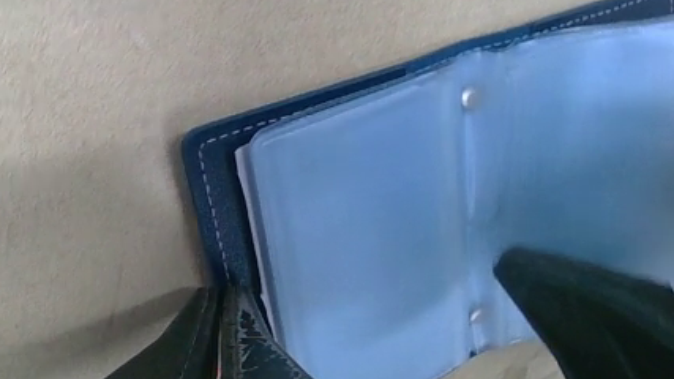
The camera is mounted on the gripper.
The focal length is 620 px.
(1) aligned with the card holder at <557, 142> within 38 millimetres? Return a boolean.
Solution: false
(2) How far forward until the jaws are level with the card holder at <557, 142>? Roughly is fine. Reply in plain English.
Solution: About 45 millimetres along the axis.
